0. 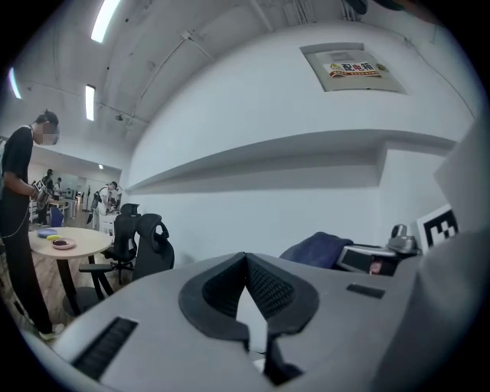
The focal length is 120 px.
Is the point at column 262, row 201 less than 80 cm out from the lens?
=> yes
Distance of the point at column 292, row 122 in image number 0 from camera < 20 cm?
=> no
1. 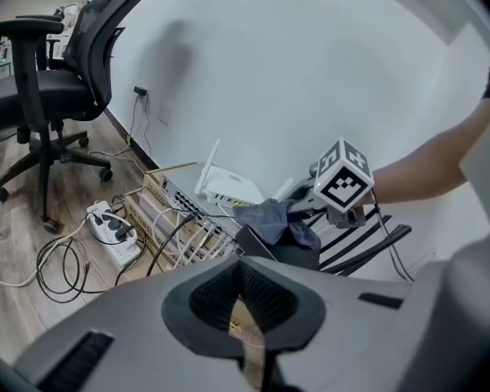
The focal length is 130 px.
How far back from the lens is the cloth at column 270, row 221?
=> 25.4 cm
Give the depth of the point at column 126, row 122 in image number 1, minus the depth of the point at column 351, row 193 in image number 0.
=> 31.0 cm
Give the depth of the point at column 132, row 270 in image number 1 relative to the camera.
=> 29.7 cm
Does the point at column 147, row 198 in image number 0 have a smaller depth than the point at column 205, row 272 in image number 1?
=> no
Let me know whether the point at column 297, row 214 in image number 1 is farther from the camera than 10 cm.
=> yes
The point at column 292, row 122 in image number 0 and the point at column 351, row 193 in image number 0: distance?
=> 35.6 cm
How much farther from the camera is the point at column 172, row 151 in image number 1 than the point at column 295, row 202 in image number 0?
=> 11.8 cm
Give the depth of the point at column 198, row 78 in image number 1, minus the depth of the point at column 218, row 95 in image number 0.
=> -22.4 cm
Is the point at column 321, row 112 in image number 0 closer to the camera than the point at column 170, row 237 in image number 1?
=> no
